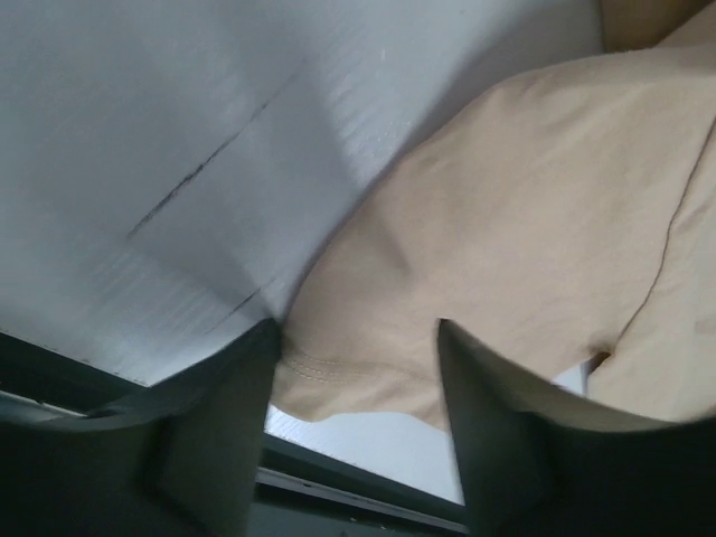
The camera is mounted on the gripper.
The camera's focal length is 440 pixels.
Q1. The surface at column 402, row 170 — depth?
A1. 13.0 centimetres

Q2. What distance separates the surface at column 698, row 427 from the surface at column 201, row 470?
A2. 7.3 centimetres

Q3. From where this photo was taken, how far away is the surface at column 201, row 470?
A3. 7.7 centimetres

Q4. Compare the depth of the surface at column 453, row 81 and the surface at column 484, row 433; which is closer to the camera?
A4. The surface at column 484, row 433

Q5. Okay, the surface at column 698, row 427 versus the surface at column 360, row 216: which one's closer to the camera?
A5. The surface at column 698, row 427

